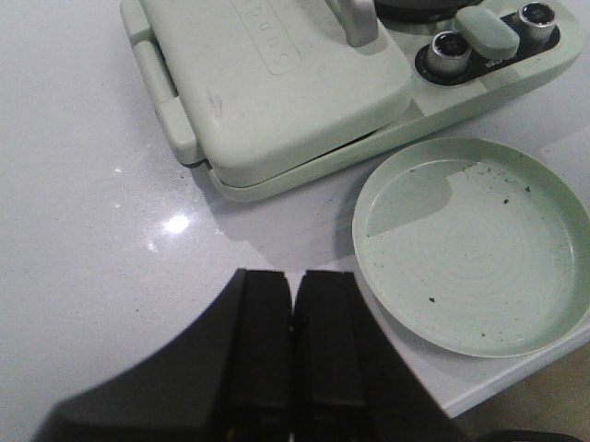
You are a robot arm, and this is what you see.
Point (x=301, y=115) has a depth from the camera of 323 mm.
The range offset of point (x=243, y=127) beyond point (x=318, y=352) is 240 mm.
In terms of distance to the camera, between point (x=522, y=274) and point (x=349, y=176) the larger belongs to point (x=349, y=176).
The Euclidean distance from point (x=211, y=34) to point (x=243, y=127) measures 94 mm.
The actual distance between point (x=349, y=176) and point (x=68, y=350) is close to 269 mm.
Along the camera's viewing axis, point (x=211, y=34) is 362 mm out.
